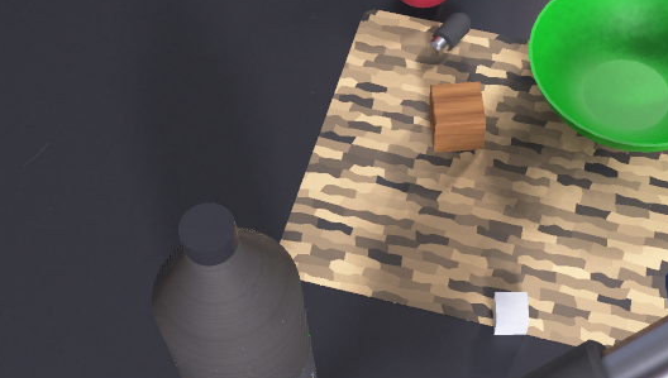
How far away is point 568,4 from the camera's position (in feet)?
3.25

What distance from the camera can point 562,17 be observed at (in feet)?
3.25

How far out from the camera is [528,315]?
85.6 centimetres

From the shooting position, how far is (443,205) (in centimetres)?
94.1

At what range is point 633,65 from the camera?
1.00 metres

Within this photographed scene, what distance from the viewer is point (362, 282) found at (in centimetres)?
90.7

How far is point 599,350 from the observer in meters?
0.62

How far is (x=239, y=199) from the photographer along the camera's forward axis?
3.136ft
